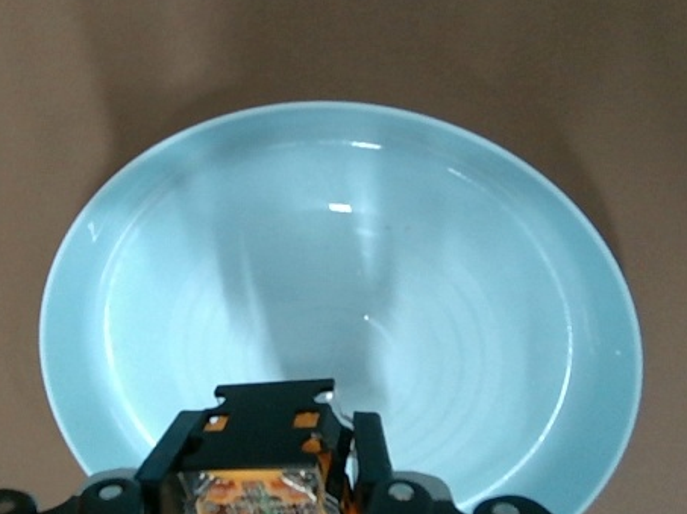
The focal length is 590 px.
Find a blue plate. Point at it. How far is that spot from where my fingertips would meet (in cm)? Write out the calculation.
Where the fingertips would meet: pixel (275, 463), depth ≈ 16.4 cm
Blue plate: pixel (366, 246), depth ≈ 17.8 cm
Forward = object depth - fingertip depth = 17.8 - 16.4 = 1.4 cm
Right of the fingertips ≈ 2.7 cm
Down from the fingertips ≈ -6.1 cm
Straight-line distance = √(forward² + right² + down²) = √(1.4² + 2.7² + (-6.1)²) = 6.8 cm
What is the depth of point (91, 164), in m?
0.183
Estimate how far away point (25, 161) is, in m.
0.184
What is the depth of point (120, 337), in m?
0.199
